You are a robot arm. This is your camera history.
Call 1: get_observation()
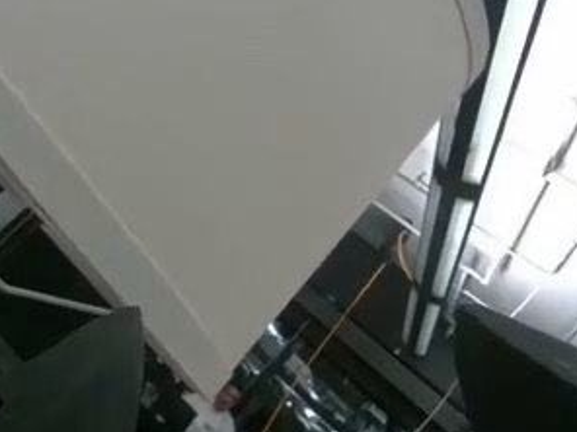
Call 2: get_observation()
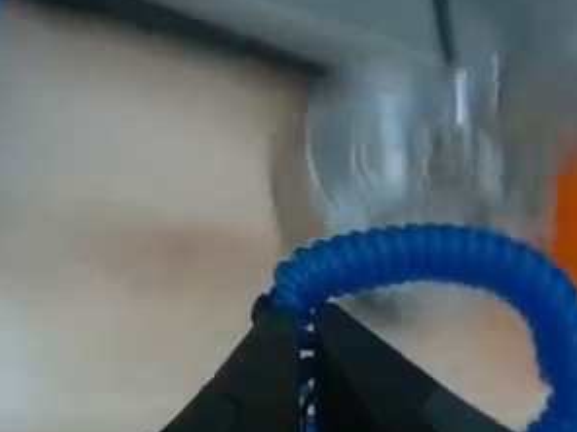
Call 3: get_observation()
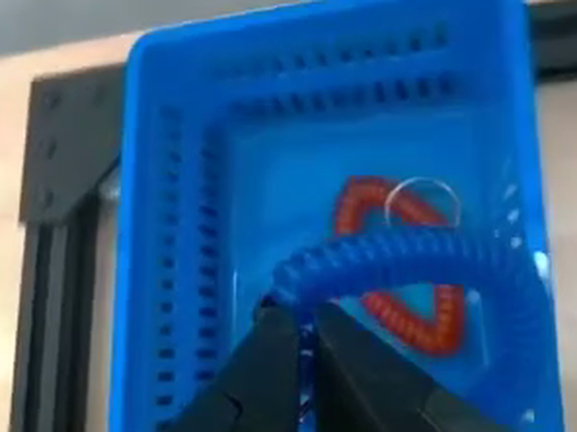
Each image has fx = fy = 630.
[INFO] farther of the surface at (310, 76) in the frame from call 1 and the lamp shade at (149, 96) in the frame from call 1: the surface at (310, 76) in the frame from call 1
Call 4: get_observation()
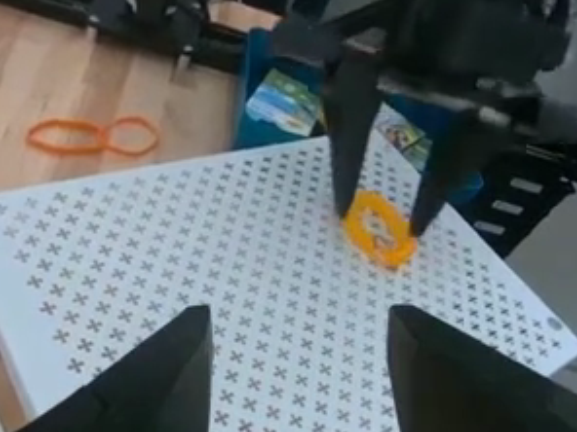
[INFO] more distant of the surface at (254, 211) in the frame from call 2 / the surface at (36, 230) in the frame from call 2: the surface at (254, 211) in the frame from call 2
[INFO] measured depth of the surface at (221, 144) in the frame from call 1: 214 millimetres
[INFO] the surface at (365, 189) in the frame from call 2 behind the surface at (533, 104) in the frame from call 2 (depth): 45 millimetres
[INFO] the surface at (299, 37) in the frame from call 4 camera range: 339 millimetres
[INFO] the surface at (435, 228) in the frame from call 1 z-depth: 2748 millimetres
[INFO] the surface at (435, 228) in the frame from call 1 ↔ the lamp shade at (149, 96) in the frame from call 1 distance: 2638 millimetres
